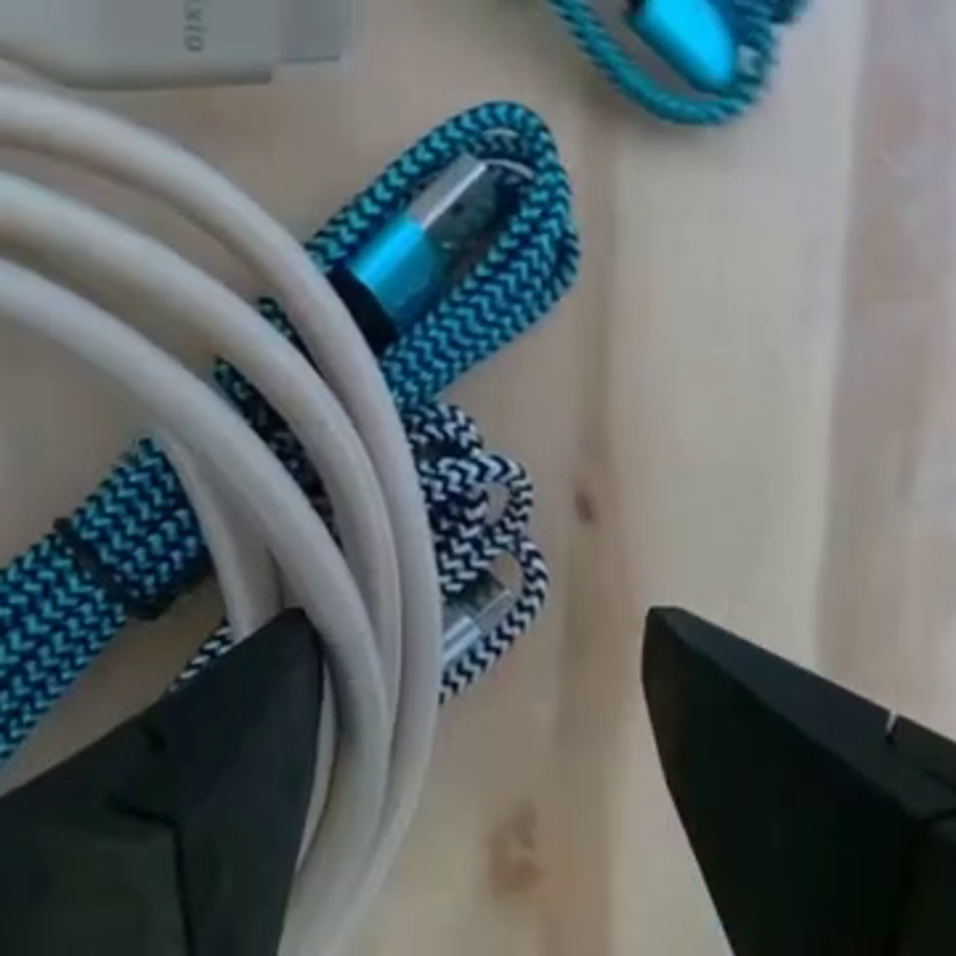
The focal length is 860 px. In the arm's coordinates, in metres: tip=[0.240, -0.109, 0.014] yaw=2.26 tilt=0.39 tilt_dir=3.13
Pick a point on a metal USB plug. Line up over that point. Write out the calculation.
Metal USB plug: pixel (431, 227)
Spot straight below the gripper: (460, 626)
Gap right in the picture ≈ -0.003 m
Gap up in the picture ≈ 0.053 m
Picture right, in the arm's axes = (cos(yaw), sin(yaw)) = (cos(2.26), sin(2.26)) = (-0.636, 0.772)
Picture up, in the arm's axes = (-sin(yaw), cos(yaw)) = (-0.772, -0.636)
Move = gap right × picture right + gap up × picture up = -0.003 × (-0.636, 0.772) + 0.053 × (-0.772, -0.636) = (-0.039, -0.036) m
Target = tip + move = (0.240, -0.109) + (-0.039, -0.036) = (0.201, -0.145) m
Distance to move = √((-0.039)² + (-0.036)²) = 0.053 m
Lined up before the move (within 0.02 m)? 0.053 ≥ 0.02, so no
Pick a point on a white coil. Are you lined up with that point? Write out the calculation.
White coil: pixel (338, 572)
Spot straight below the gripper: (460, 626)
Gap right in the picture ≈ -0.019 m
Gap up in the picture ≈ 0.009 m
Picture right, in the arm's axes = (cos(yaw), sin(yaw)) = (cos(2.26), sin(2.26)) = (-0.636, 0.772)
Picture up, in the arm's axes = (-sin(yaw), cos(yaw)) = (-0.772, -0.636)
Move = gap right × picture right + gap up × picture up = -0.019 × (-0.636, 0.772) + 0.009 × (-0.772, -0.636) = (0.005, -0.020) m
Target = tip + move = (0.240, -0.109) + (0.005, -0.020) = (0.245, -0.129) m
Distance to move = √(0.005² + (-0.020)²) = 0.021 m
Lined up (within 0.02 m)? 0.021 ≥ 0.02, so no
